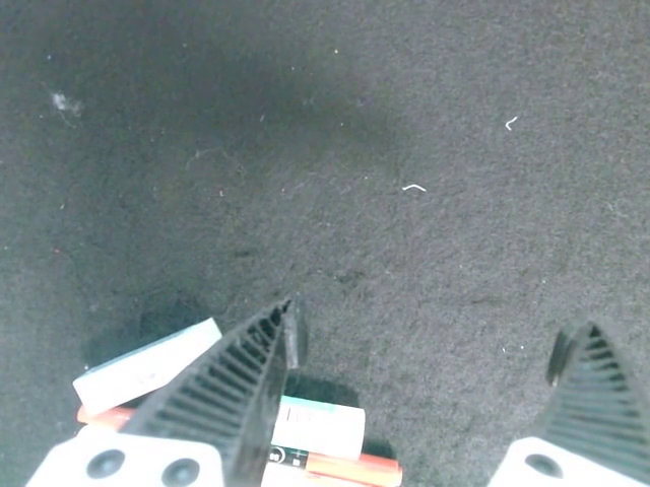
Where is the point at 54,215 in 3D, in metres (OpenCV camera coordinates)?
(-0.123, -0.012, 0.200)

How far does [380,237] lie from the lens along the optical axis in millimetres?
198

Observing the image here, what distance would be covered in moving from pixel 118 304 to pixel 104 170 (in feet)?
0.19

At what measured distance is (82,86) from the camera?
0.20m

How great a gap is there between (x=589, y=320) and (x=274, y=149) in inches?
6.08

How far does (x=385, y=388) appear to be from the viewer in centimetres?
20.5

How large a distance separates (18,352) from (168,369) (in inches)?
2.91

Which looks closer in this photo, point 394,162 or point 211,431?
point 211,431

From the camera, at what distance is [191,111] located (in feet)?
0.64

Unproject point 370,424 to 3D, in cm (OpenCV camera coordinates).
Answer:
(1.4, 8.1, 20.6)

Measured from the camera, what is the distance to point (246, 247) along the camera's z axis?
20.0cm

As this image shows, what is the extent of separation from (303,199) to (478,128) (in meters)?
0.08

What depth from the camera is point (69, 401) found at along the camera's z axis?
20.8 centimetres

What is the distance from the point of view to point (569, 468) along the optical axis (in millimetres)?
70

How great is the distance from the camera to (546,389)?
0.665ft

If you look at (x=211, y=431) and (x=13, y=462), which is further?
(x=13, y=462)

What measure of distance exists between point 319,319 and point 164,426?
4.74 inches

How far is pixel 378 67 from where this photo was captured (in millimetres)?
191

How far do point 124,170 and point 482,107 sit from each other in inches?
6.08

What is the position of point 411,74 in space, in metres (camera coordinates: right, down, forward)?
(0.031, -0.071, 0.191)
